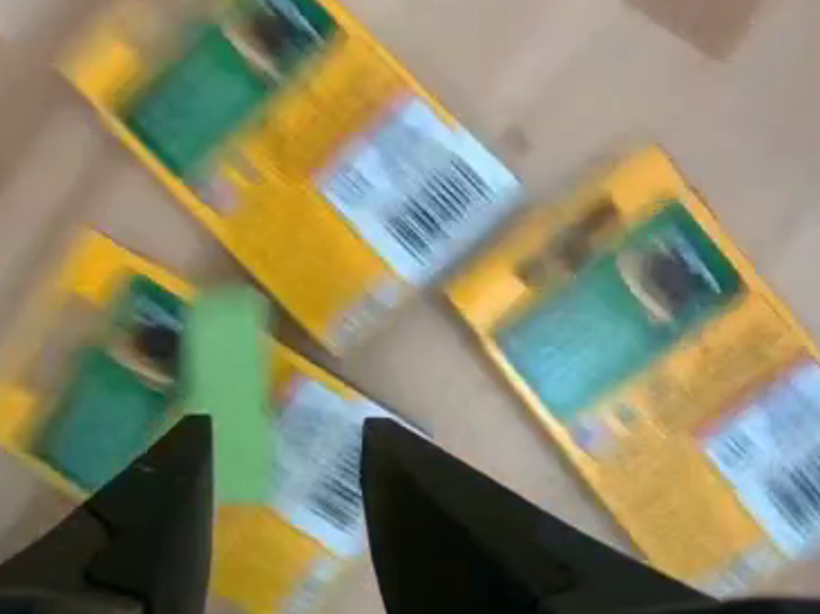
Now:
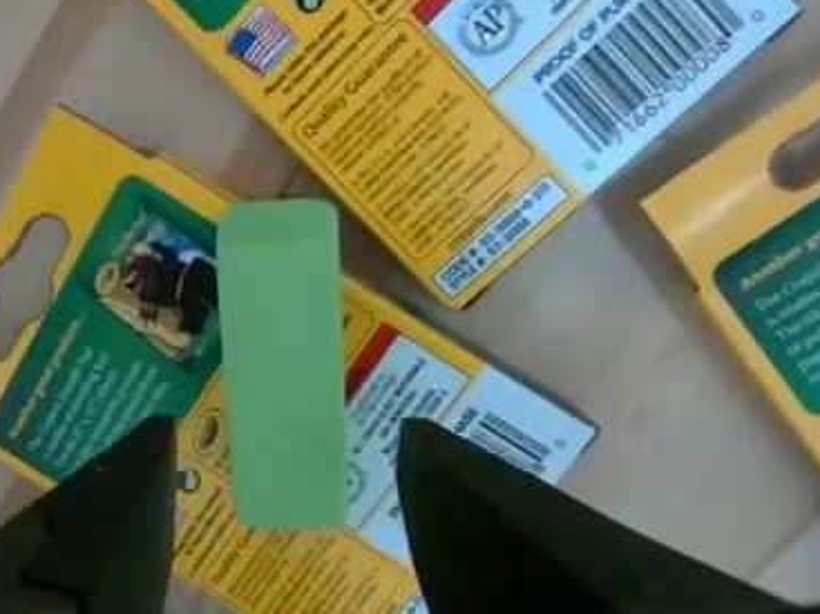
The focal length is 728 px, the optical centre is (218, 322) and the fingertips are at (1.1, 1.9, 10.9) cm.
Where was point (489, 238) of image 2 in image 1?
[361, 315]
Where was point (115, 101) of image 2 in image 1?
[125, 227]
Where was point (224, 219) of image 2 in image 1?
[197, 302]
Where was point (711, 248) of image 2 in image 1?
[488, 319]
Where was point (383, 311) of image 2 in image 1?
[295, 361]
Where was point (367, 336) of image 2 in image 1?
[286, 376]
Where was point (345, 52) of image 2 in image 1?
[270, 202]
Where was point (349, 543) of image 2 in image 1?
[268, 519]
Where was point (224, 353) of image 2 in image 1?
[195, 388]
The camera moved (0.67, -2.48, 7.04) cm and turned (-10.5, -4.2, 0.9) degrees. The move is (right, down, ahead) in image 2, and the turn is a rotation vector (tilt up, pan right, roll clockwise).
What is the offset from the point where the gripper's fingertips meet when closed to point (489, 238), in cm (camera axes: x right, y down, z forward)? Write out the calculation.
Match in image 1: (361, 315)
Lens distortion: small
With the camera's turn undone = (361, 315) rotated by (10.5, 4.2, -0.9) degrees = (420, 176)
Parallax in x = 420 - 489 = -69 px
Pixels from centre = 420 - 218 = 202 px
Depth = (focal length * move right - pixels from centre * move ahead) / parallax = (728 * 0.67 - 202 * 7.04) / (-69) = (487.76 - 1422.08) / (-69) = -934.32 / (-69) = 13.5 cm
Right of the camera = (x - centre x) * depth / focal length = (489 - 218) * 13.5 / 728 = 5.0 cm
Down from the camera = (y - centre y) * depth / focal length = (238 - 322) * 13.5 / 728 = -1.6 cm
Offset = (right, down, depth) - fingertips = (5.0, -1.6, 13.5) - (1.1, 1.9, 10.9) = (3.9, -3.5, 2.6) cm
Between the fingers? no
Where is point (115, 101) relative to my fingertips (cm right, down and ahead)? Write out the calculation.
Match in image 1: (125, 227)
Lens distortion: small
With the camera's turn undone = (125, 227) rotated by (10.5, 4.2, -0.9) degrees = (174, 89)
Parallax in x = 174 - 115 = 59 px
Pixels from centre = 174 - 218 = -44 px
Depth = (focal length * move right - pixels from centre * move ahead) / parallax = (728 * 0.67 - (-44) * 7.04) / 59 = (487.76 - (-309.76)) / 59 = 797.52 / 59 = 13.5 cm
Right of the camera = (x - centre x) * depth / focal length = (115 - 218) * 13.5 / 728 = -1.9 cm
Down from the camera = (y - centre y) * depth / focal length = (101 - 322) * 13.5 / 728 = -4.1 cm
Offset = (right, down, depth) - fingertips = (-1.9, -4.1, 13.5) - (1.1, 1.9, 10.9) = (-3.0, -6.0, 2.6) cm
Between the fingers? no
